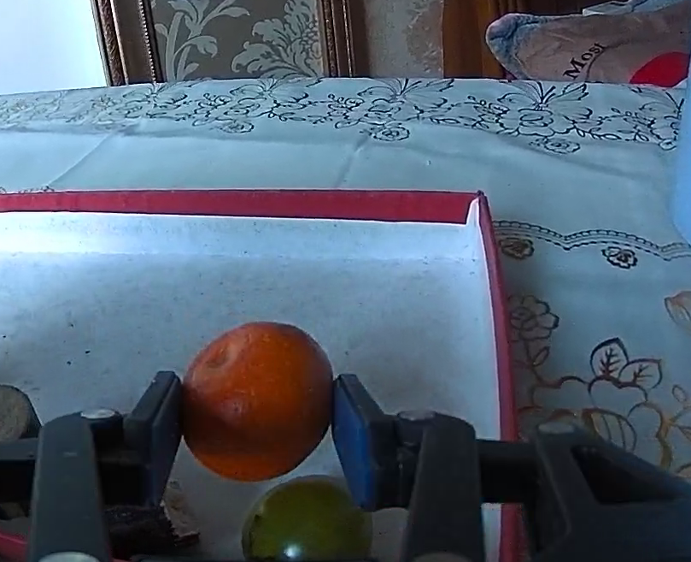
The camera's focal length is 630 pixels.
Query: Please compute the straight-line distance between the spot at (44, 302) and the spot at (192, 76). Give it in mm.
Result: 723 mm
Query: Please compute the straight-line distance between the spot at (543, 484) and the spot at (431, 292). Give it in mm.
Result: 198 mm
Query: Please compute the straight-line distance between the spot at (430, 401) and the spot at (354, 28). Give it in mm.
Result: 959 mm
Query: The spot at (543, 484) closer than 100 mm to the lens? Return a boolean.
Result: True
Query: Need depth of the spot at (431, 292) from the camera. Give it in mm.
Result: 277 mm
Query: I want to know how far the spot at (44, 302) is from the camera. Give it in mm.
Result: 287 mm
